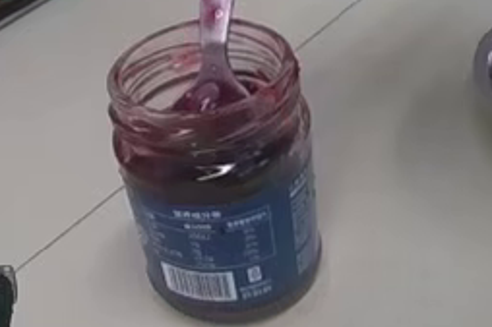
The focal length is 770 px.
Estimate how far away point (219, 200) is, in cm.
20.9
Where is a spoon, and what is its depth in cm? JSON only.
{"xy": [217, 88], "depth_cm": 21.1}
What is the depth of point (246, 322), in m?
0.24
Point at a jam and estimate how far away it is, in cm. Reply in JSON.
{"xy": [217, 178], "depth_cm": 20.5}
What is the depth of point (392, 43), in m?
0.36
